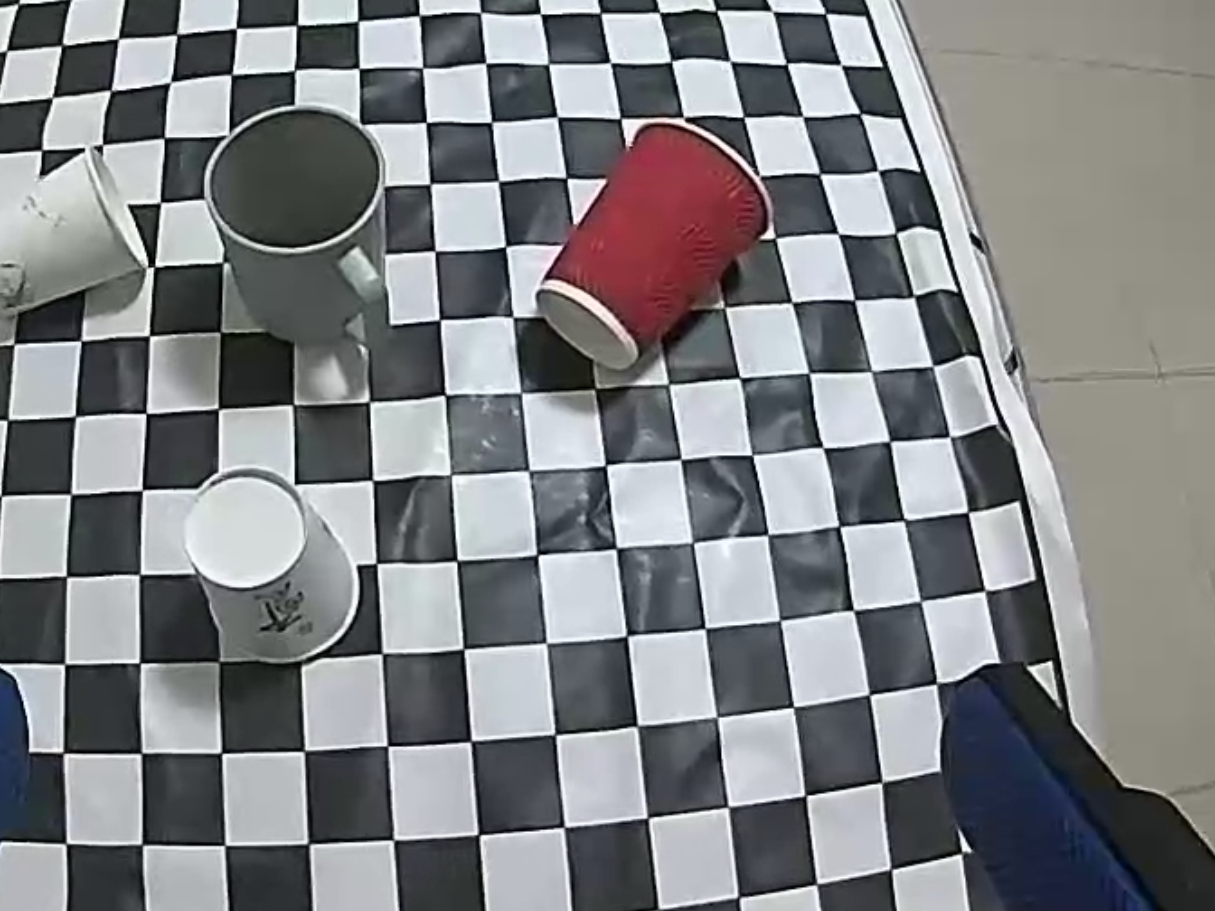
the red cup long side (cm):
13.0
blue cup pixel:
Not in this picture.
